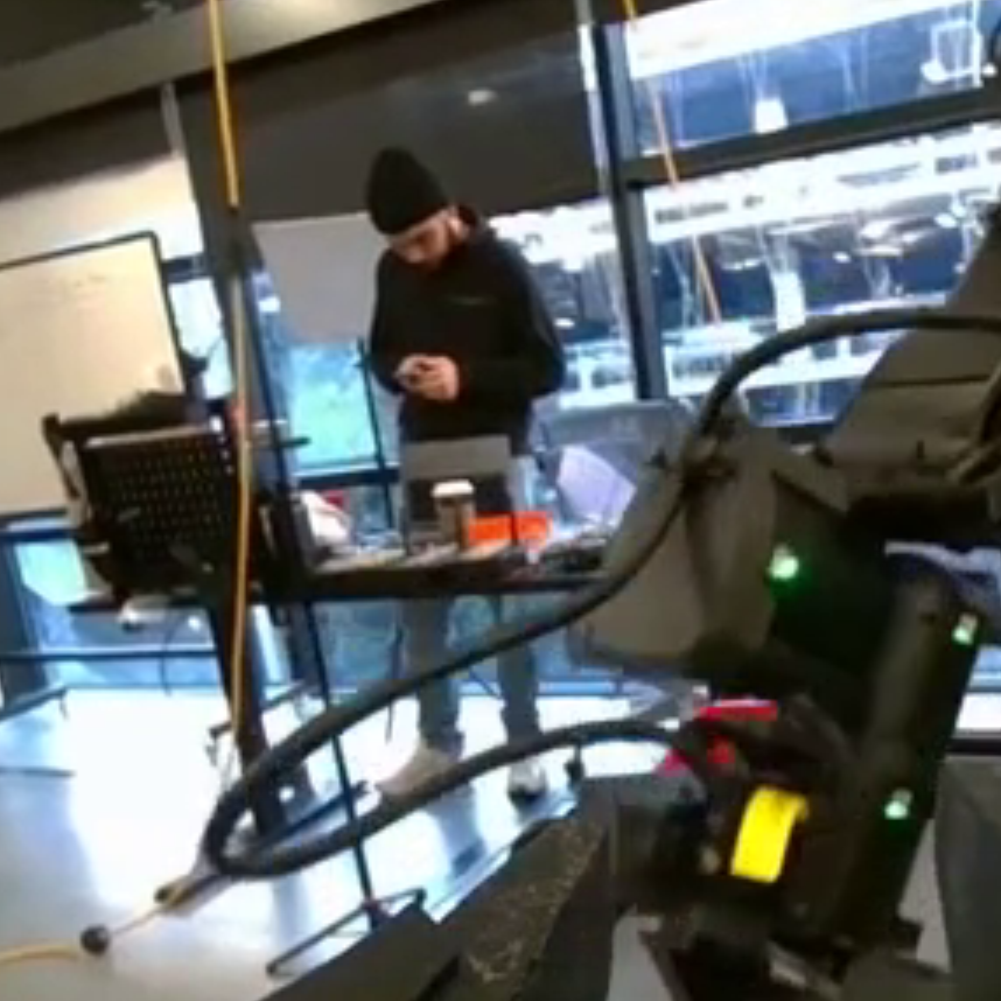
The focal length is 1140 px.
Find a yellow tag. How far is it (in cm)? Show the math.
Location: (771, 817)
Opposite edges: (753, 878), (782, 792)
Size in the image = √((782 - 753)² + (878 - 792)²) = 91 px
Actual size ≈ 2.6 cm
Distance = focal length × actual size / size in the image = 1140 × 2.6 / 91 = 32.6 cm
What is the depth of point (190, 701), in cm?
391.9
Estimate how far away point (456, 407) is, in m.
2.89
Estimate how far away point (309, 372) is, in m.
3.54
